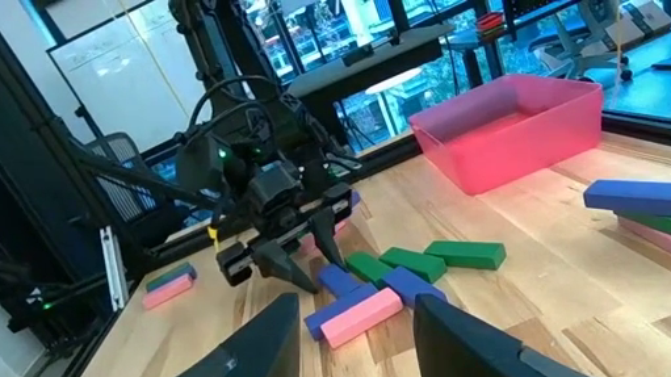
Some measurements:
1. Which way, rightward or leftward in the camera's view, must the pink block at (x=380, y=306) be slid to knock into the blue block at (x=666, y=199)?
rightward
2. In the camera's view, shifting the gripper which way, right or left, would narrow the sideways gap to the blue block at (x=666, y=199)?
right
